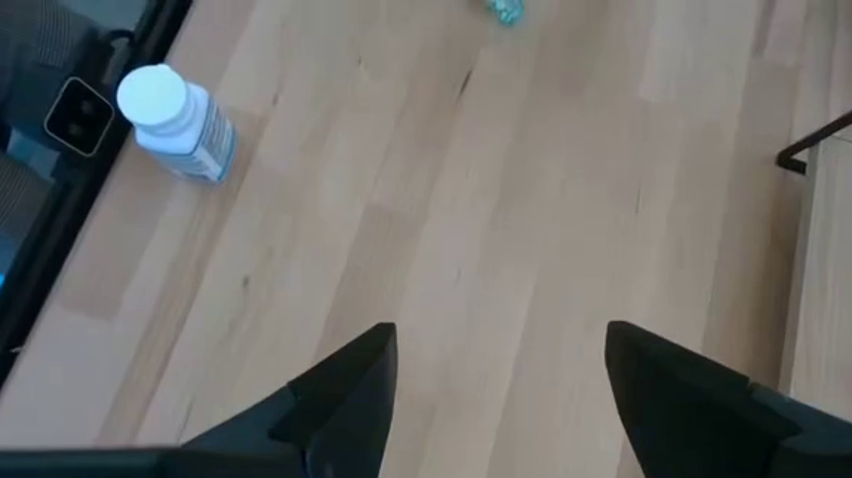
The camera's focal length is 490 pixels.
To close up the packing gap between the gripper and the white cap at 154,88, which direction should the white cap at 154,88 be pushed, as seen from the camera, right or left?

Right

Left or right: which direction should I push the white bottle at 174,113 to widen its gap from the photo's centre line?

Left

